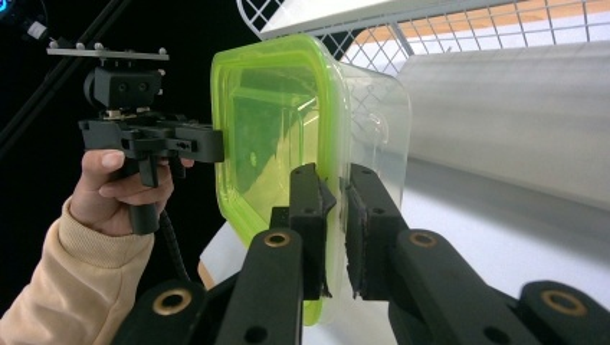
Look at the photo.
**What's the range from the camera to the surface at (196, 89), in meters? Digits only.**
1.127

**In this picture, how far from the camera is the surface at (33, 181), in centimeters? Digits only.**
97.5

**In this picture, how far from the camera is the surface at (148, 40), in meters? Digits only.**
0.997

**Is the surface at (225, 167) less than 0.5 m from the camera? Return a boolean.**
true

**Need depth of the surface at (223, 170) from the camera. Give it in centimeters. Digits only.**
23.3

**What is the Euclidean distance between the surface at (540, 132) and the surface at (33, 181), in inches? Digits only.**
50.0

